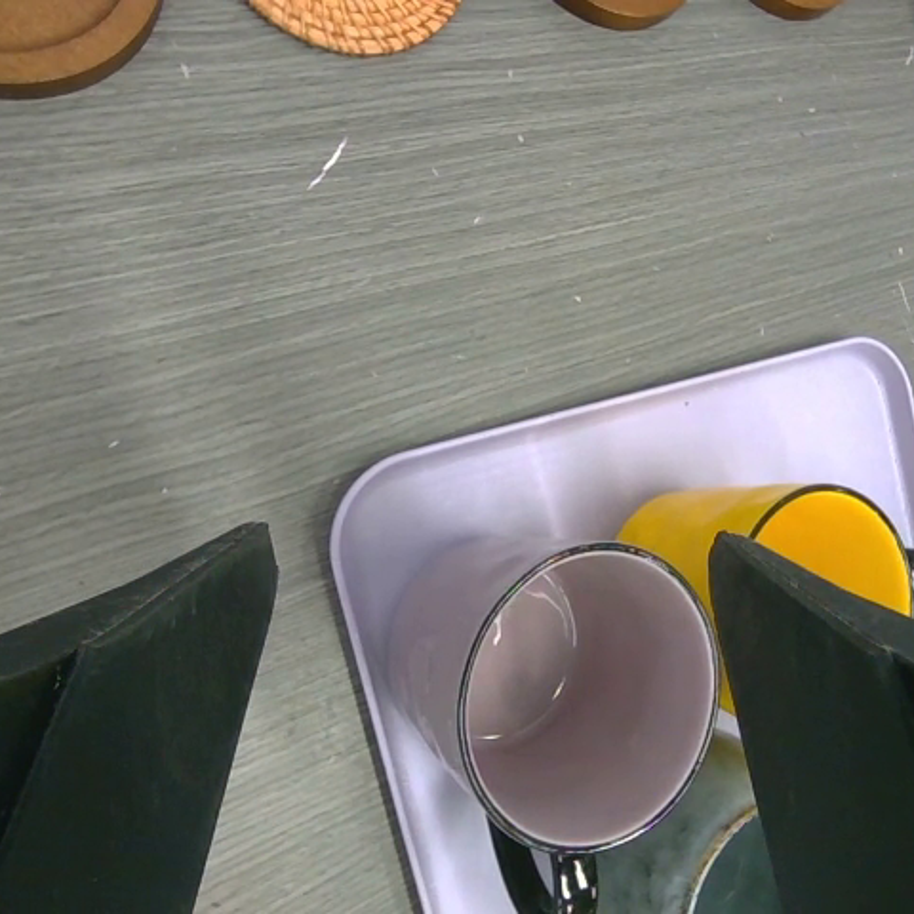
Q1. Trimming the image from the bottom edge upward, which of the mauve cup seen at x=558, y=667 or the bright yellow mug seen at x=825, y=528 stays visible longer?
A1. The bright yellow mug

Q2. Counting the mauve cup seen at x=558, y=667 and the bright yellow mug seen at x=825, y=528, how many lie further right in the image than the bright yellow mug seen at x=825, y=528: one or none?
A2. None

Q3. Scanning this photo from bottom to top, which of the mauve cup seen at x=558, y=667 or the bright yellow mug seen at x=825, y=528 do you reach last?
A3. The bright yellow mug

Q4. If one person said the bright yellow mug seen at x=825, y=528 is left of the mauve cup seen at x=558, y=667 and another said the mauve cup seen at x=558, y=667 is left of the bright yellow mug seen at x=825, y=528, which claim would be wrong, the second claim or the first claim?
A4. The first claim

